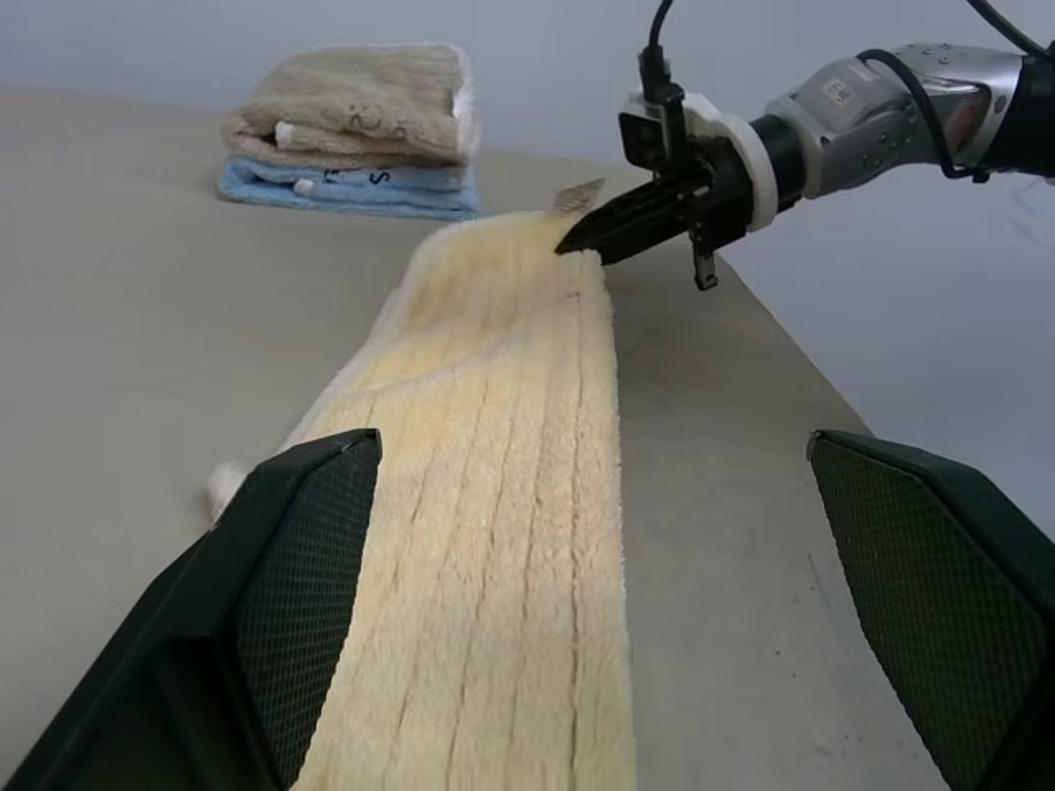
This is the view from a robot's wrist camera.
Physically, the towel at (342,107) is about 14.0 centimetres in length.
